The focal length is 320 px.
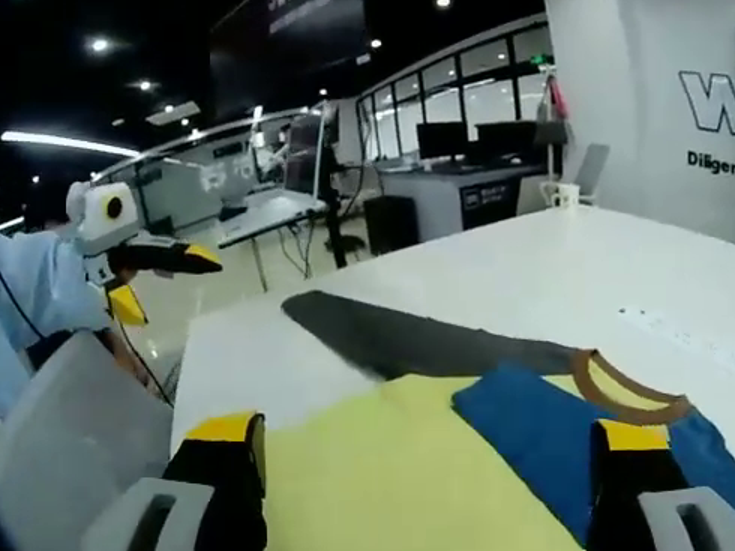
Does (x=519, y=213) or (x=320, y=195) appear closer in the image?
(x=320, y=195)

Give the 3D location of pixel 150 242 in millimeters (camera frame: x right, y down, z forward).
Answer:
(-250, -37, 298)

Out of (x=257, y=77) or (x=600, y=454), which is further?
(x=257, y=77)

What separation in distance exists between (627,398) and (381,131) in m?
6.469

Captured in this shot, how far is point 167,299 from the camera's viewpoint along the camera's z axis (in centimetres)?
297.9

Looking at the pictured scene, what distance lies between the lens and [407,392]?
0.981ft

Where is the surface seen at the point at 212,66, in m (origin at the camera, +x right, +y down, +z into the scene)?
(-0.518, -0.636, 0.745)

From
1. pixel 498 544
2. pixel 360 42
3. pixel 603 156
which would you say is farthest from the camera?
pixel 603 156

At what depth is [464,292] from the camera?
483 mm

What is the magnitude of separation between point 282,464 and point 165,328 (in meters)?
2.734

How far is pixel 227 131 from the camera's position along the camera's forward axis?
17.596ft

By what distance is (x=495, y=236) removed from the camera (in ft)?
2.308

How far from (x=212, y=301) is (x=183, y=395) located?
104.11 inches

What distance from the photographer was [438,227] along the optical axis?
2413 mm

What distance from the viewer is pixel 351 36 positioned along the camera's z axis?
50.5cm

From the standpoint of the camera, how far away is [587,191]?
162.3 cm

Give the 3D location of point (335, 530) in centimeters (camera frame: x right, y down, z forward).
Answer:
(-3.3, 18.6, 17.8)

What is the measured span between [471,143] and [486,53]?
1755 millimetres

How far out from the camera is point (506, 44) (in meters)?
2.880

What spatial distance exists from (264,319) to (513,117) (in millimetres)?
3902

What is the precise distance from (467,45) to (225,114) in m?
4.130

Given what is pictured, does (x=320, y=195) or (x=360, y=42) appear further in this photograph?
(x=320, y=195)

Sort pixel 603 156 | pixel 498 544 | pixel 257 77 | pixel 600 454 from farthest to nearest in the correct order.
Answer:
pixel 603 156 → pixel 257 77 → pixel 498 544 → pixel 600 454
